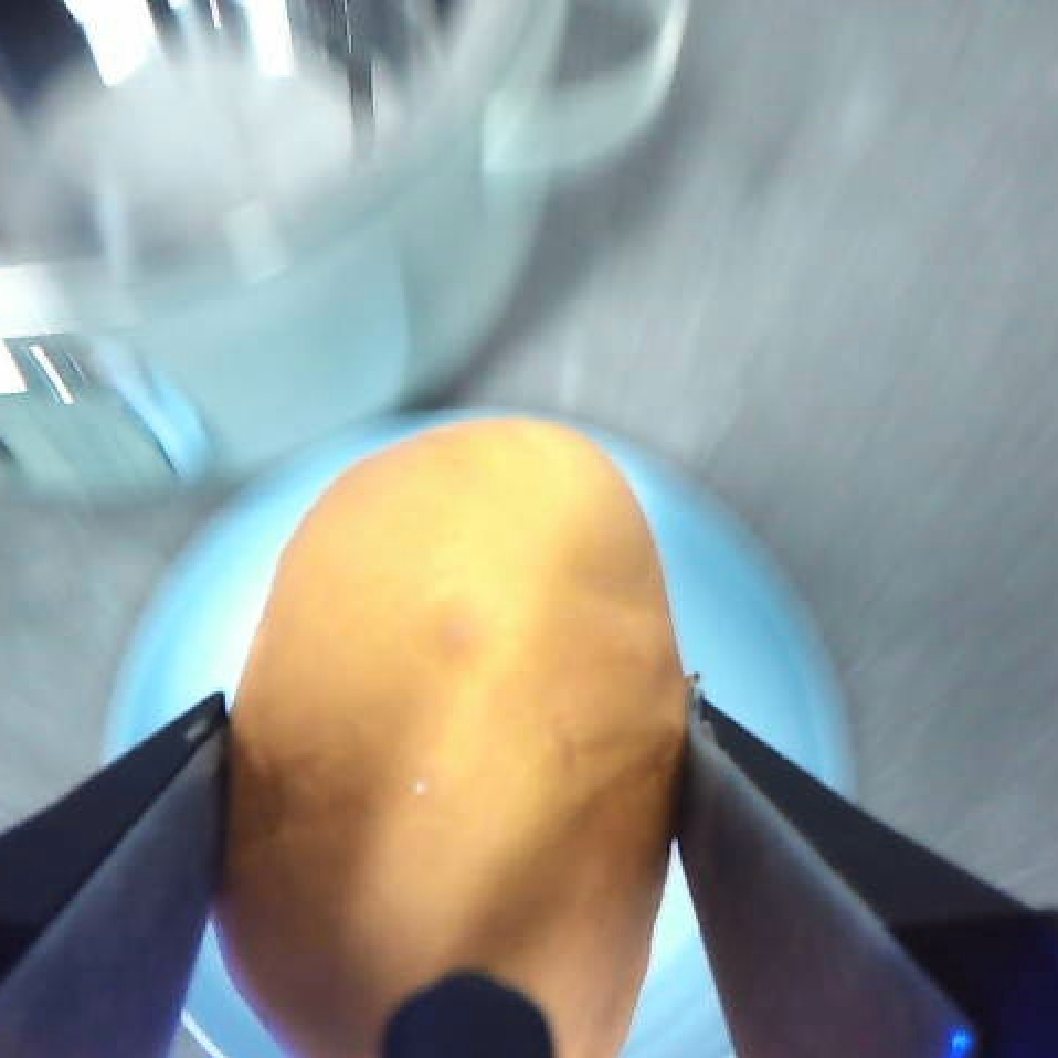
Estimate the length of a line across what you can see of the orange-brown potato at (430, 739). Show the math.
Real size ~ 5.2 cm
Endpoints: (235, 723), (680, 761)
Apparent size = sqrt((680 - 235)**2 + (761 - 723)**2) = 447 px
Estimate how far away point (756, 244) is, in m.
0.343
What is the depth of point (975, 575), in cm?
30.9
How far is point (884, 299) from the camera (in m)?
0.336
